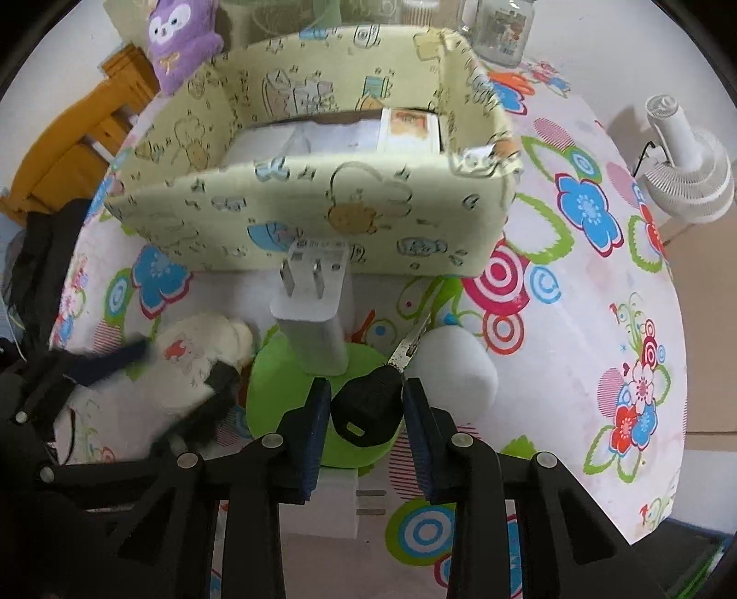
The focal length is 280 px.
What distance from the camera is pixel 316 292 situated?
110mm

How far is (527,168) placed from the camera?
0.191 meters

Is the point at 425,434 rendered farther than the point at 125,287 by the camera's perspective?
No

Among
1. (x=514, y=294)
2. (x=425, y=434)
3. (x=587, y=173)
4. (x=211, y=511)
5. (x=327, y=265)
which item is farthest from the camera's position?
(x=587, y=173)

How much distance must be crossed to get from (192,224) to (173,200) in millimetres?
20

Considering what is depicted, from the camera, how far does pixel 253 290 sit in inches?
7.02

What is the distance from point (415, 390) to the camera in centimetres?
10.6

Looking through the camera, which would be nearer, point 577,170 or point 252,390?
point 252,390

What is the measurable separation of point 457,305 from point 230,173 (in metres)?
0.141

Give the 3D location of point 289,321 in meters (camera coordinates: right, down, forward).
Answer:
(-0.030, 0.002, 0.107)

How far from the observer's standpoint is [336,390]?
5.97 inches

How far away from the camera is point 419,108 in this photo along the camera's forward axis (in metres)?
0.179

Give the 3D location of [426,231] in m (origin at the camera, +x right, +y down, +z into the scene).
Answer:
(0.025, -0.035, 0.113)

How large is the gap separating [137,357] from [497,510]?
0.177 meters

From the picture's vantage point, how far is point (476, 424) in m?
0.150

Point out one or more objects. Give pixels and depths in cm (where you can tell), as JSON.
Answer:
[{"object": "purple plush toy", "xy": [182, 36]}, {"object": "floral tablecloth", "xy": [575, 322], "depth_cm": 15.9}, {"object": "white charger", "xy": [313, 308], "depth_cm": 10.7}, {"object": "yellow cartoon-print box", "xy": [368, 216], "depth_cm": 10.7}, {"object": "wooden chair", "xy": [78, 138]}, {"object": "green round disc", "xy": [276, 392], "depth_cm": 15.5}]

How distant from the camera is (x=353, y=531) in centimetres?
11.8

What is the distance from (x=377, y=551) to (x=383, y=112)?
308mm
